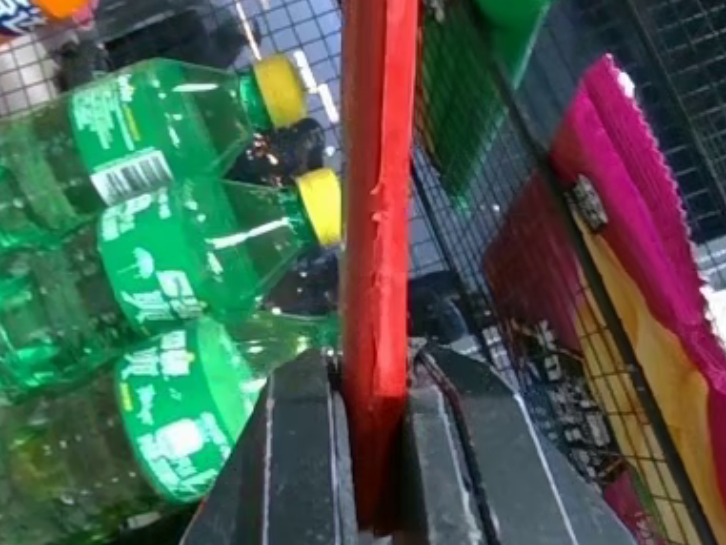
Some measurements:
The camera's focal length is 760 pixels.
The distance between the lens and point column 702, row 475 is 18.2 centimeters.
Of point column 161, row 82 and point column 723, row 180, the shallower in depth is point column 161, row 82.
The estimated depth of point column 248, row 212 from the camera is 29.5 centimeters.
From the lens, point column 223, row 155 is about 31.6 centimeters away.
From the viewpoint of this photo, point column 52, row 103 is 30.1 centimeters away.
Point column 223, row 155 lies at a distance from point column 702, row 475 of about 21.6 centimeters.
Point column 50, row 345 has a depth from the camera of 27.4 centimeters.
